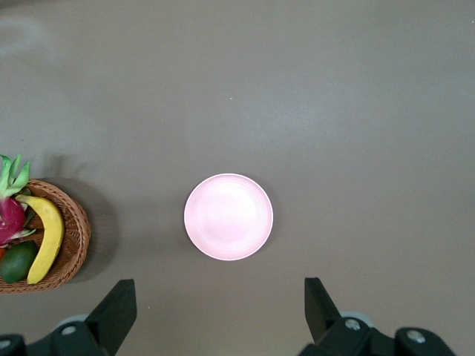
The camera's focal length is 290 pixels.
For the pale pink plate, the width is 200 mm.
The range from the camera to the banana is 606 mm.
